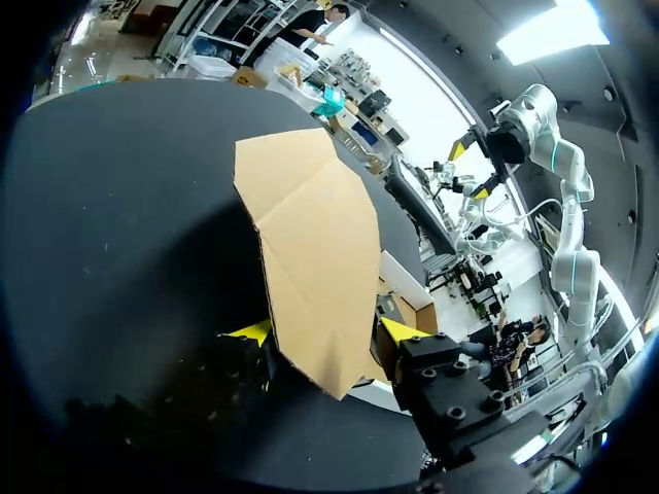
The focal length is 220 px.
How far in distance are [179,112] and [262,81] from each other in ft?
5.460

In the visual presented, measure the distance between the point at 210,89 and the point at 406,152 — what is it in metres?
4.761

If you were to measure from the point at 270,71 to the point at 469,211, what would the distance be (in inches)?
74.24

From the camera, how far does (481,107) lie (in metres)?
3.053

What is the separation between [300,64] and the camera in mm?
1333

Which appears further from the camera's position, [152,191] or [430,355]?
[152,191]

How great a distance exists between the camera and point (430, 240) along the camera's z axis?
136.1 cm

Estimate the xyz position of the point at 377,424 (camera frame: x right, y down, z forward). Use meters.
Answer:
(0.047, 0.185, 0.159)

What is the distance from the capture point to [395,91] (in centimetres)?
376.1

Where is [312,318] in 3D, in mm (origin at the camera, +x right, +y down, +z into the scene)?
(-10, 40, 107)

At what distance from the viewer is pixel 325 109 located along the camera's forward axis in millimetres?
1467

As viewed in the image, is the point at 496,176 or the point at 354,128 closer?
the point at 496,176

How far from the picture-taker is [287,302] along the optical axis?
0.313ft

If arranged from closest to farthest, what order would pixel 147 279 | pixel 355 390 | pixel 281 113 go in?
1. pixel 147 279
2. pixel 355 390
3. pixel 281 113

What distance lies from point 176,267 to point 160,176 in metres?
0.096

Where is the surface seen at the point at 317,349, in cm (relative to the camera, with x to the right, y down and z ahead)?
(-0.7, 5.5, 10.2)

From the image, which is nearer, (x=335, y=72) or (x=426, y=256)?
(x=426, y=256)

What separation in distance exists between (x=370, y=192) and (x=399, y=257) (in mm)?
209

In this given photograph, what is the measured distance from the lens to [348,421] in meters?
0.144

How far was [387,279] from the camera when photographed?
1.065 feet

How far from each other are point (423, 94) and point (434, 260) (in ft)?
12.958

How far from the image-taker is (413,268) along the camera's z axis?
46.7 centimetres

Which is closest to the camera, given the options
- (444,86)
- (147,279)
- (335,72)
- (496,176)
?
(147,279)
